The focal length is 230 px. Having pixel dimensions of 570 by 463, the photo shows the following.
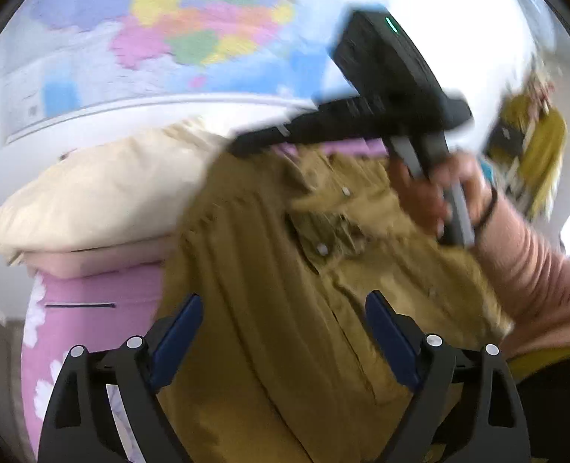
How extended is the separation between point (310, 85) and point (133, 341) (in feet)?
1.76

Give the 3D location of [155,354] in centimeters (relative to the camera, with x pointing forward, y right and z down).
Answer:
(6.3, -4.6, 4.3)

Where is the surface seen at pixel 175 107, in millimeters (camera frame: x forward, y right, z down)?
(357, -209, -239)

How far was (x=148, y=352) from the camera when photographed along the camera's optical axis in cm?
6.3

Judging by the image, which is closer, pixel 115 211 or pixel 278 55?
pixel 115 211

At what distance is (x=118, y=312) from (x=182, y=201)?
0.16m

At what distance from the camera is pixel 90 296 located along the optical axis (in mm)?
198

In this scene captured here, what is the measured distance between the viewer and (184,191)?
0.841ft

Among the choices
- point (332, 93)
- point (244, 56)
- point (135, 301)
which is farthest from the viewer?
point (332, 93)

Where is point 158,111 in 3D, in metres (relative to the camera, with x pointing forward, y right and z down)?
(0.339, -0.234, -0.225)

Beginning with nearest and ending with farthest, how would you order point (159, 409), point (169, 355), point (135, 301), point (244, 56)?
point (159, 409) < point (169, 355) < point (135, 301) < point (244, 56)

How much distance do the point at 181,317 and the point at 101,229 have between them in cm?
22.5

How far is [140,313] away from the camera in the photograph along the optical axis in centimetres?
21.0

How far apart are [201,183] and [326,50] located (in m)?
0.40

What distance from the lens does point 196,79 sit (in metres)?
0.33

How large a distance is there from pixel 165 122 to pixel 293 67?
28.2cm

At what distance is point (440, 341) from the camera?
0.06 m

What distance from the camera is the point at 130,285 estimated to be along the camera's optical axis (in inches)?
9.02

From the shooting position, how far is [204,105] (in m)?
0.39

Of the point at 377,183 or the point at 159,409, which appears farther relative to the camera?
the point at 377,183

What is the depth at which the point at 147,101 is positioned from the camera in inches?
11.98

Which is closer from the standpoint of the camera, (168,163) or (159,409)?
(159,409)

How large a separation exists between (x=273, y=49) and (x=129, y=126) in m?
0.31
